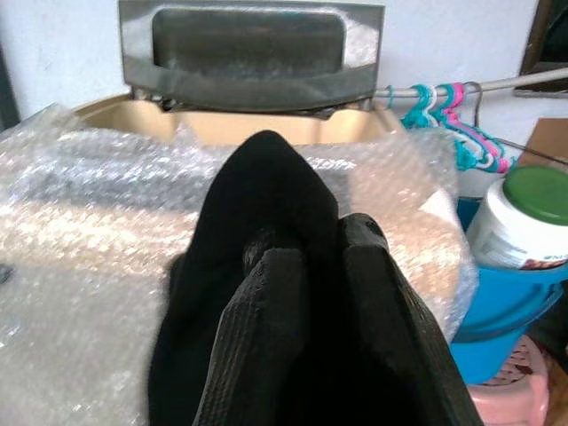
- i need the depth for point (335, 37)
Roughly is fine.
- Somewhere near 57 centimetres.
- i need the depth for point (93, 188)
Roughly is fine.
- Somewhere near 31 centimetres.
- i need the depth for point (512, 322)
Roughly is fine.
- Somewhere near 53 centimetres.
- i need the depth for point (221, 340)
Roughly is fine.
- Somewhere near 6 centimetres.
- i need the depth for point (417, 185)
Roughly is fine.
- Somewhere near 33 centimetres.
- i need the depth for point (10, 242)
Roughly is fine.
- Somewhere near 31 centimetres.
